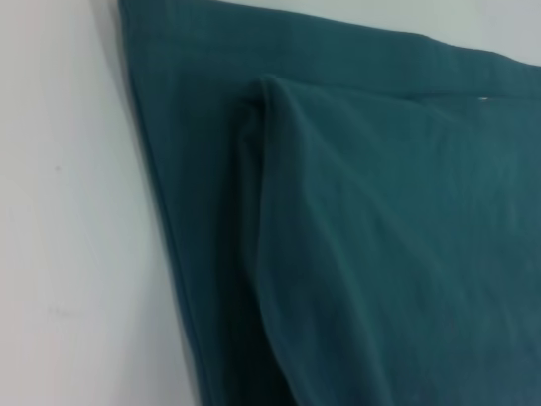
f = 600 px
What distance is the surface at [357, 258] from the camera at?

0.24 m

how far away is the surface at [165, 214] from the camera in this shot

0.21 m

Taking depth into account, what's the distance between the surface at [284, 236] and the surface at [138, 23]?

0.10 m

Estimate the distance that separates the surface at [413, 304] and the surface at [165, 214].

0.11 m

